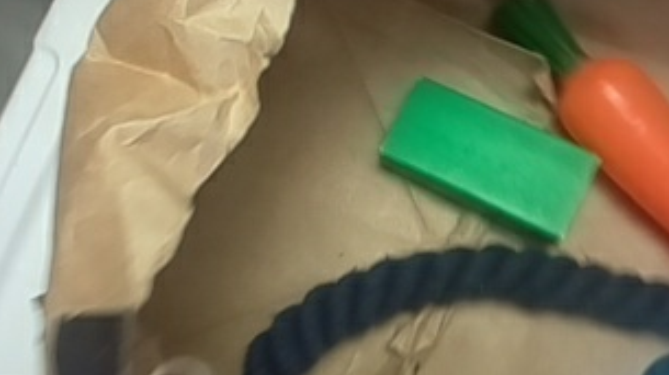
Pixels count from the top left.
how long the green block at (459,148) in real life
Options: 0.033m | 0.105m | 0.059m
0.059m
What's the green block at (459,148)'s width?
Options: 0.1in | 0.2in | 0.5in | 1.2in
1.2in
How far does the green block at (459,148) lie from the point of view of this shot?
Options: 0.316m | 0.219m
0.219m
